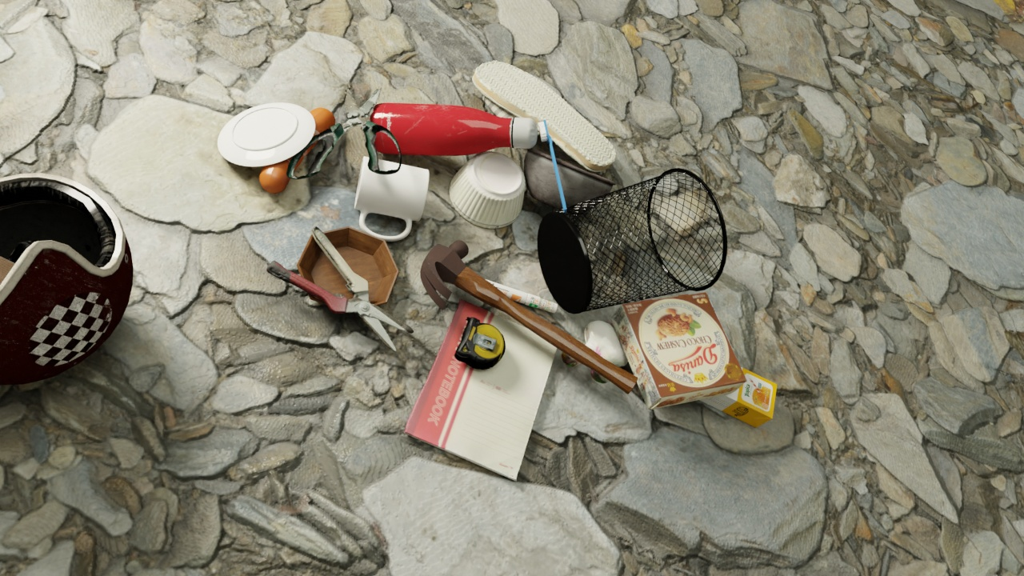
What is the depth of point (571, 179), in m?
1.073
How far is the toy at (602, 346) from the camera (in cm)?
102.8
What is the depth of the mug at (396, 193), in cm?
102.1
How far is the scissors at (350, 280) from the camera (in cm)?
92.7
